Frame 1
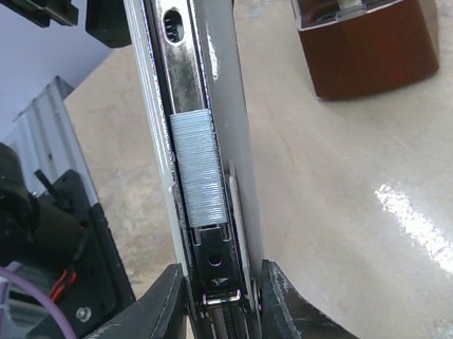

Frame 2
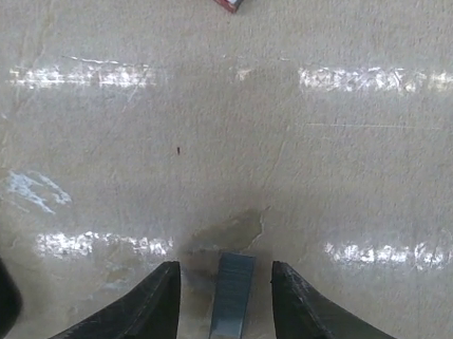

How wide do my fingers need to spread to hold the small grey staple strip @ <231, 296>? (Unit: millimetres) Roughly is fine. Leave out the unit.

13

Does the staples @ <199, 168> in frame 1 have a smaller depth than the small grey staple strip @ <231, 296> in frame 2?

Yes.

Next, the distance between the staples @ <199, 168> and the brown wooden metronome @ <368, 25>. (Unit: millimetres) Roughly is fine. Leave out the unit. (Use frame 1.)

211

